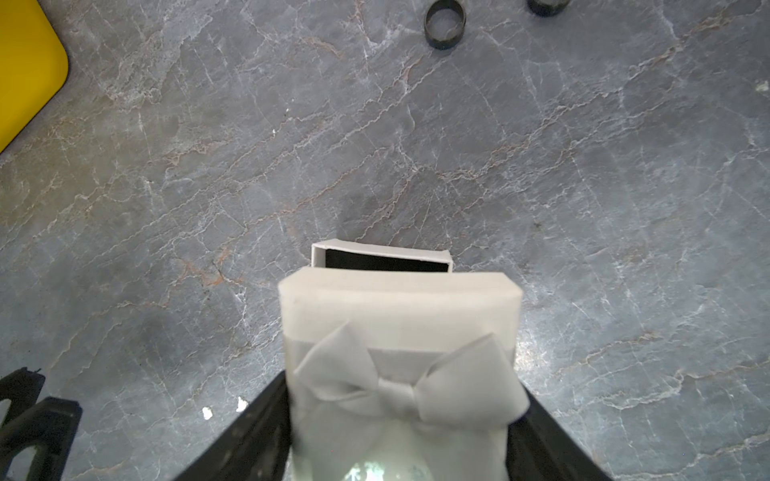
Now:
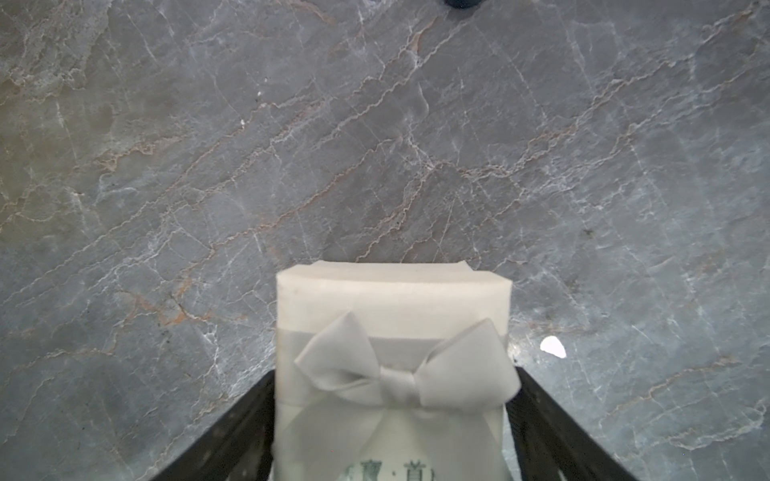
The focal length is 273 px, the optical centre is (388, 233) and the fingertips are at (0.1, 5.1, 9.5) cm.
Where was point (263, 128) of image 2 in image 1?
[289, 136]
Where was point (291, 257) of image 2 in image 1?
[305, 236]
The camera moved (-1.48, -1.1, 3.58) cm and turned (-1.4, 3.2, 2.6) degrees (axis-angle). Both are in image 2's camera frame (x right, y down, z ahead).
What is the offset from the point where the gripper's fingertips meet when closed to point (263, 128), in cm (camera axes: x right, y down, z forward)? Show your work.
In image 1: (289, 136)
Lens distortion: small
Without the rotation = (289, 136) rotated by (1.4, -3.2, -2.6) degrees = (266, 131)
Shift in x = 266 - 263 = 3 px, too small to triangulate
Estimated depth ~ 13.3 cm
Right of the camera ~ -6.1 cm
Down from the camera ~ -4.8 cm
Offset = (right, down, depth) - fingertips = (-6.1, -4.8, 13.3) - (0.1, 5.1, 9.5) = (-6.2, -9.9, 3.8) cm
Between the fingers? no
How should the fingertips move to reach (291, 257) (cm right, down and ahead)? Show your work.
In image 1: (305, 236)
Lens distortion: small
Without the rotation = (305, 236) rotated by (1.4, -3.2, -2.6) degrees = (288, 234)
Shift in y = 234 - 257 = -23 px
Pixels from centre = 234 - 233 = 1 px
Depth = (focal length * move down - pixels from centre * move ahead) / shift = (273 * (-1.1) - 1 * 3.58) / (-23) = (-300.3 - 3.58) / (-23) = -303.88 / (-23) = 13.2 cm
Right of the camera = (x - centre x) * depth / focal length = (291 - 388) * 13.2 / 273 = -4.7 cm
Down from the camera = (y - centre y) * depth / focal length = (257 - 233) * 13.2 / 273 = 1.2 cm
Offset = (right, down, depth) - fingertips = (-4.7, 1.2, 13.2) - (0.1, 5.1, 9.5) = (-4.8, -3.9, 3.7) cm
Between the fingers? no
